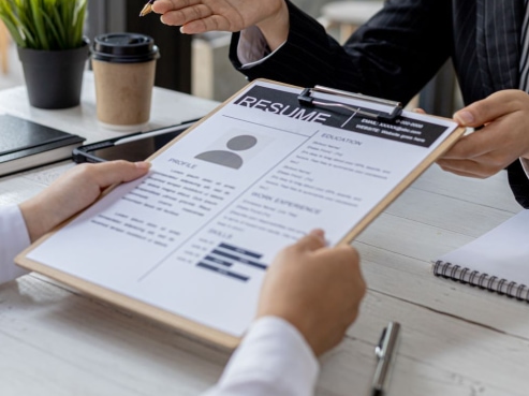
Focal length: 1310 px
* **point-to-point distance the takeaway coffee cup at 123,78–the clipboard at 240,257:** 46 cm
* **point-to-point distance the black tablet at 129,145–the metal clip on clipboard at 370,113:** 31 cm
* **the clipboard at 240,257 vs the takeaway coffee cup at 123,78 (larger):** the clipboard
